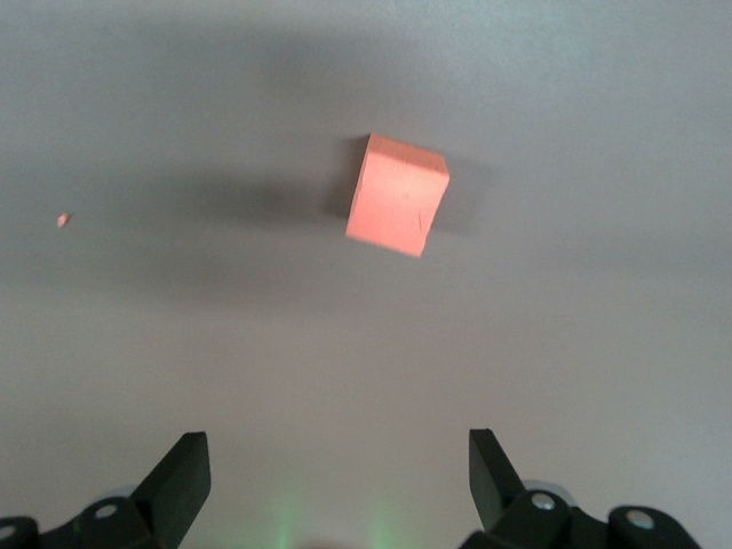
Depth estimate for the spot at (300, 411), please. (in cm) 49.5 cm
depth from camera for the orange block @ (397, 208)
(in cm)
If something is missing from the image, reply 'unknown'. 31.2 cm
